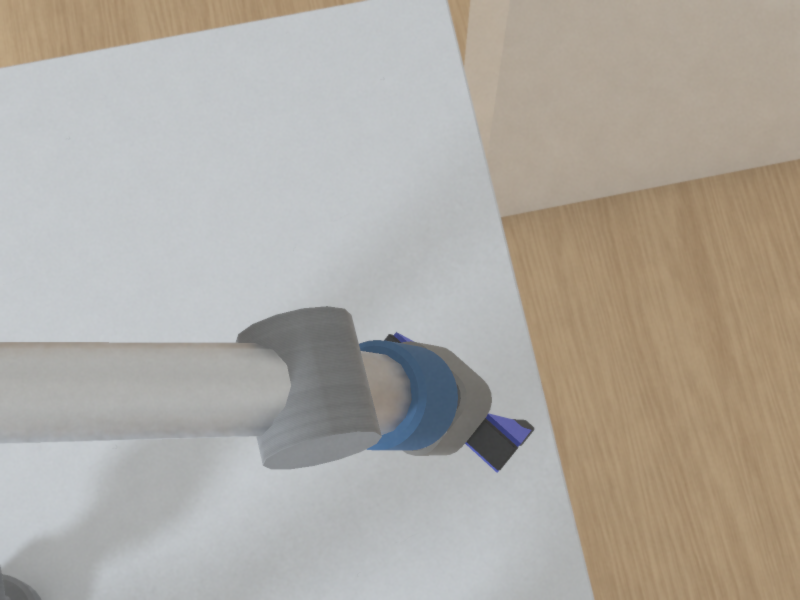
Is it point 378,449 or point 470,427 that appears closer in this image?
point 378,449

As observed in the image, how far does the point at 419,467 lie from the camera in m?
1.208

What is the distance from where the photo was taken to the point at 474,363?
1236mm

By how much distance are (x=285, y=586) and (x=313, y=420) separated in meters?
0.597

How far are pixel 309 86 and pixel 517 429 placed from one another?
23.06 inches

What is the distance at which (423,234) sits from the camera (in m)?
1.271

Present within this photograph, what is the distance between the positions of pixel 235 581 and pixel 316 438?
602 millimetres

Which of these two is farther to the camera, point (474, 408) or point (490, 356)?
point (490, 356)

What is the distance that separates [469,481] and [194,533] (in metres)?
0.227

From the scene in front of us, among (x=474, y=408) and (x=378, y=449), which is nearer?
(x=378, y=449)

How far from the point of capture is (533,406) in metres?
1.224

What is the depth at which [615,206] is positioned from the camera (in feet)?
6.880

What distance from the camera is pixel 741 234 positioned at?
2.084 metres

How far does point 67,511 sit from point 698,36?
89.6 cm

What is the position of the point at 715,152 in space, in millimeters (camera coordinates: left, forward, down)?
(-433, 2021, -202)

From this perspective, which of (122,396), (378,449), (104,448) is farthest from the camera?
(104,448)

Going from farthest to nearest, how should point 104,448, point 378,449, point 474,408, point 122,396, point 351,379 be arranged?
point 104,448 → point 474,408 → point 378,449 → point 351,379 → point 122,396

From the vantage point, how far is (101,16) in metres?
2.188

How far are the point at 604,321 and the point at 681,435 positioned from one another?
0.618 feet

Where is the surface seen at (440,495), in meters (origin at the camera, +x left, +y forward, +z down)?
(-0.033, 1.201, 0.159)

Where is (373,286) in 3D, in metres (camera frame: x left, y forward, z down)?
(0.023, 1.256, -0.012)

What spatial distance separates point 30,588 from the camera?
3.795ft

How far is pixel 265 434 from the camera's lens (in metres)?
0.622
